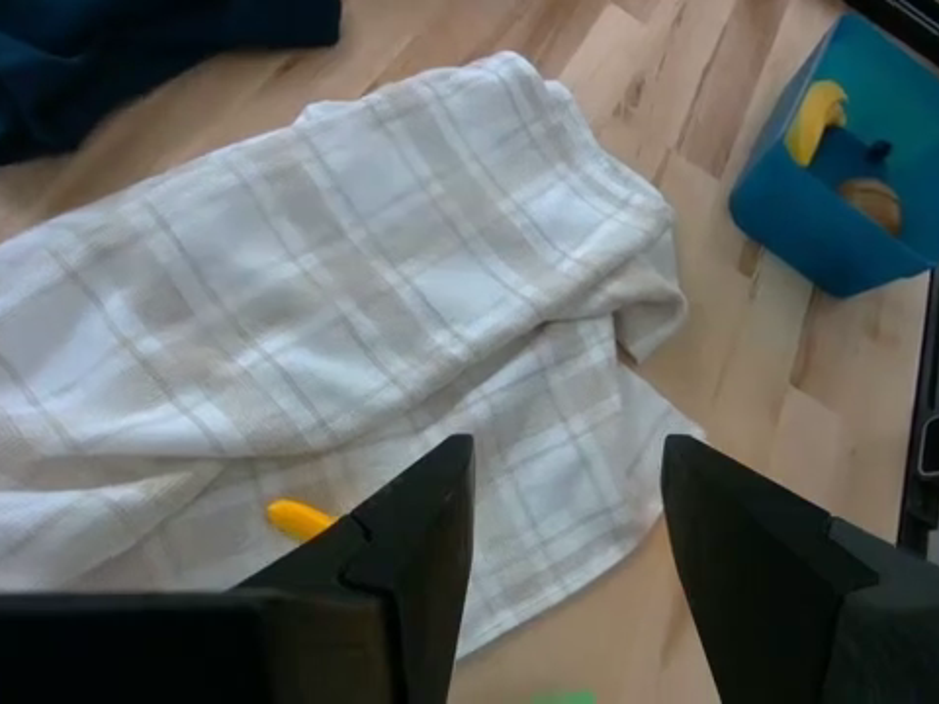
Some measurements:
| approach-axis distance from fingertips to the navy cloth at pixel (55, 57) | 207 mm. |
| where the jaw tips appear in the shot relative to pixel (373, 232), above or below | Below. |
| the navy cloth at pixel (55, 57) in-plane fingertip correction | Left: 216 mm, up: 85 mm. |
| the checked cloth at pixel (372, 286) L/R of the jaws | Left. |
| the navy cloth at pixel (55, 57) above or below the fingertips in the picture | Above. |
